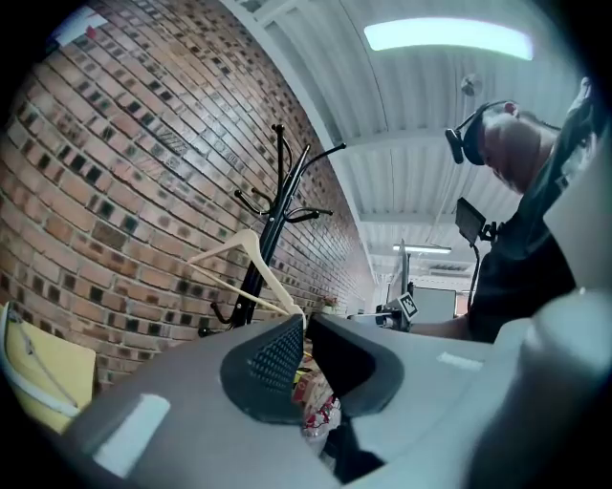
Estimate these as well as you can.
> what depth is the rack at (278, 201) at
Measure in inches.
15.5 in.
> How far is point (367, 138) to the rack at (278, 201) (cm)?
154.8 cm.
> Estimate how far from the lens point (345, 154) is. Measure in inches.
57.8 in.
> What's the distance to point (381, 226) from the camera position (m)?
2.758 m.
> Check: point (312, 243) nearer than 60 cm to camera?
No.
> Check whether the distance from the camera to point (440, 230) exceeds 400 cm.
No.
